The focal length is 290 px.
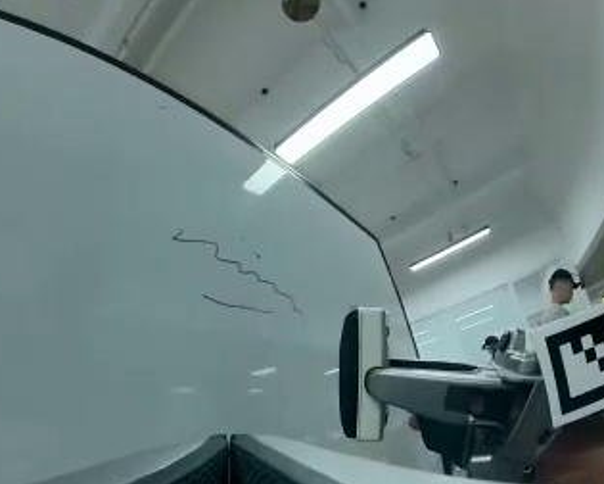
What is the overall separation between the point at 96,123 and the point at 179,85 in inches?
87.30

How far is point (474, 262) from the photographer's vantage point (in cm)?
472.0

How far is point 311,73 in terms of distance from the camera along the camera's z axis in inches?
95.50

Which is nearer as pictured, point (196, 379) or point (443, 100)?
point (196, 379)

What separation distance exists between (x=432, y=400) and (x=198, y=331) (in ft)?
0.653

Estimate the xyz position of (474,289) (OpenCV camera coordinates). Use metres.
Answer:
(2.834, 0.663, 4.627)

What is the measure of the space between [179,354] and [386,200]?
3.941m

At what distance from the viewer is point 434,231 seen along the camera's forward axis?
4.530 m

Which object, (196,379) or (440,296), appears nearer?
(196,379)

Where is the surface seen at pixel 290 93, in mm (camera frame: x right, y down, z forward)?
(-55, -1315, 2538)

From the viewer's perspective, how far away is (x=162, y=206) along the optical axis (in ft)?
0.934

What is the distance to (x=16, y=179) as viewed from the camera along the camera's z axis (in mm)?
162

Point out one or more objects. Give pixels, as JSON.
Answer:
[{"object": "person", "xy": [558, 289]}]

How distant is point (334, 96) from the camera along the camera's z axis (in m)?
1.863

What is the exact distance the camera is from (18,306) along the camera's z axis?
12.4cm

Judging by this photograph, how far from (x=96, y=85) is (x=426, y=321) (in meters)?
5.465

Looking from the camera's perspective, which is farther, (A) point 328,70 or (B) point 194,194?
(A) point 328,70

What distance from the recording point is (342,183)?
3.546 m
